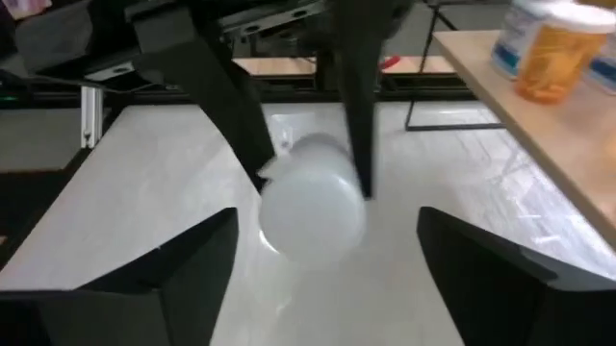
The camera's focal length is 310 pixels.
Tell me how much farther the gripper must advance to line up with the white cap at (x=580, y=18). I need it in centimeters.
15.7 cm
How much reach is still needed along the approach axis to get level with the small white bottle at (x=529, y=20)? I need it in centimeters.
20.3 cm
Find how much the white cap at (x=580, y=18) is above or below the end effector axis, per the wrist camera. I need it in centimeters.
up 8.0 cm
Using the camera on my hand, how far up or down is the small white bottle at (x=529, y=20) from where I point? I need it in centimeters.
up 8.4 cm
